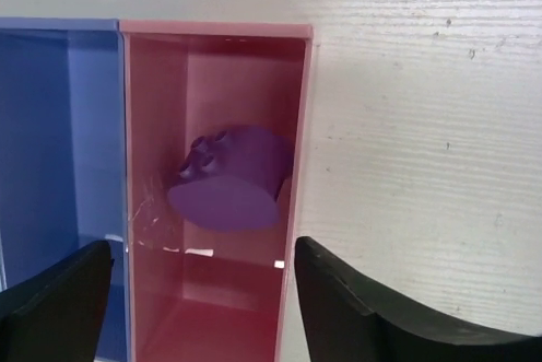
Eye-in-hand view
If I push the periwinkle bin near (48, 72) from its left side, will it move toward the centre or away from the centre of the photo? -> toward the centre
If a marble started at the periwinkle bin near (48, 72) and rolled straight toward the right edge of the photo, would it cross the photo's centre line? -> yes
